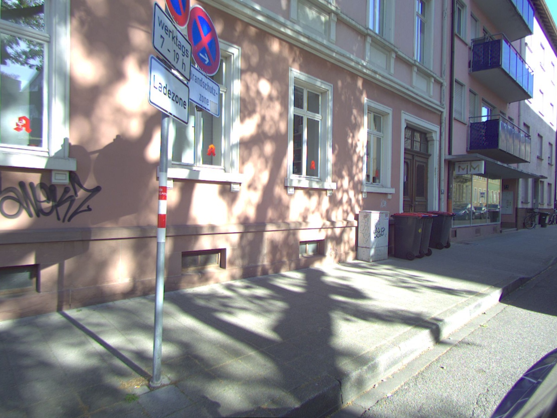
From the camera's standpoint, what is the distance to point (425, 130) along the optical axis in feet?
36.3

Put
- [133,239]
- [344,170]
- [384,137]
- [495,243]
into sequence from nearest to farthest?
[133,239]
[344,170]
[384,137]
[495,243]

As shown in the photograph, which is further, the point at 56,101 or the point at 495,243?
the point at 495,243

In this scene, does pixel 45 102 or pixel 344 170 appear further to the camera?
pixel 344 170

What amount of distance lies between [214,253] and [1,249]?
8.97 ft

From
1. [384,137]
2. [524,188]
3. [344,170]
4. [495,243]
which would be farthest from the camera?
[524,188]

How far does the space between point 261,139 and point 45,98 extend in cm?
319

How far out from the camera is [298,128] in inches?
311

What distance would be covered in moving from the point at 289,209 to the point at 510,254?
7.19 metres

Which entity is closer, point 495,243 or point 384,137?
point 384,137

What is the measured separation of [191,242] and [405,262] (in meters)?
4.86

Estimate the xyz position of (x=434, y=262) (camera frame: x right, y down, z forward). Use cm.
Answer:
(343, 113, 787)

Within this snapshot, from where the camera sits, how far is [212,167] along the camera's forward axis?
17.7 feet

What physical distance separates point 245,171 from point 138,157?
180cm

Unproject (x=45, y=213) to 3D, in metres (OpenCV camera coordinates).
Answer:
(-2.56, 0.04, 3.63)

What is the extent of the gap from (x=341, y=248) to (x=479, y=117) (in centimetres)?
1003

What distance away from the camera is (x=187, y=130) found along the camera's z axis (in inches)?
219

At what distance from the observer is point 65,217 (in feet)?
12.3

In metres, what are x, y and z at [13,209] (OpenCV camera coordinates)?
(-2.78, 0.00, 3.45)

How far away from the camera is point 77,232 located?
378cm

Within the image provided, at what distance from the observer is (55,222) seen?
372cm

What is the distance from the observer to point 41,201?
360cm

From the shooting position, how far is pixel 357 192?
795cm
